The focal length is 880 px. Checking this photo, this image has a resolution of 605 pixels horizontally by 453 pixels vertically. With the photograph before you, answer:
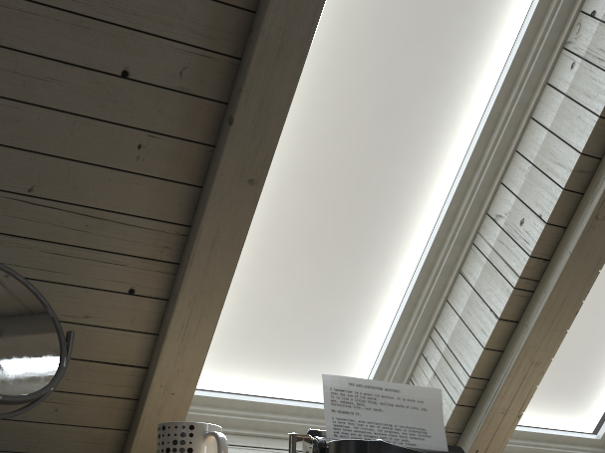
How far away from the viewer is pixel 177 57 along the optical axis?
113cm

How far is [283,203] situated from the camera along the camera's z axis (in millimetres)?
1558

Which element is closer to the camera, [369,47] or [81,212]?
[81,212]

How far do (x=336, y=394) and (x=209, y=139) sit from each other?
49cm

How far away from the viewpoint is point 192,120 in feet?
3.86

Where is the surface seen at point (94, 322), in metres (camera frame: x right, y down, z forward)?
(-0.30, 0.14, 1.27)

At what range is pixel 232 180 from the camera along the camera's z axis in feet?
3.88

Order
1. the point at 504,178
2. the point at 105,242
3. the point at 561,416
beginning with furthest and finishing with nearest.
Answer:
the point at 561,416 > the point at 504,178 > the point at 105,242

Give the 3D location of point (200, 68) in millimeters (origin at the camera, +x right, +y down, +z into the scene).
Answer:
(-130, -201, 1147)

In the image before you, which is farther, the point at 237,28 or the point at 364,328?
the point at 364,328

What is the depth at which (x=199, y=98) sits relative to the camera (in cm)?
117

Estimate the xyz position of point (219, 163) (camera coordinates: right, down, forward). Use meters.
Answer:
(-0.11, -0.08, 1.17)

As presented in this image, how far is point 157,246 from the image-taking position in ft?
4.08

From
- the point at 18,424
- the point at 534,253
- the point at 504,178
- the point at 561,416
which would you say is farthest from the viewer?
the point at 561,416

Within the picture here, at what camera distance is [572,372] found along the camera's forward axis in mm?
1944

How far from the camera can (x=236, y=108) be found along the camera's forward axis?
3.74 feet

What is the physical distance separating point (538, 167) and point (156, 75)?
0.67 metres

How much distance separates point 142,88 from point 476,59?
0.65 metres

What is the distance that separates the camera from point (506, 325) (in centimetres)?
149

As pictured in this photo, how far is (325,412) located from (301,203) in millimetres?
382

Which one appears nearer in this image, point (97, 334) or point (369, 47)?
point (97, 334)

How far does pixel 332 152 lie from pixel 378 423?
1.55 ft

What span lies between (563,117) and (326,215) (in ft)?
1.45
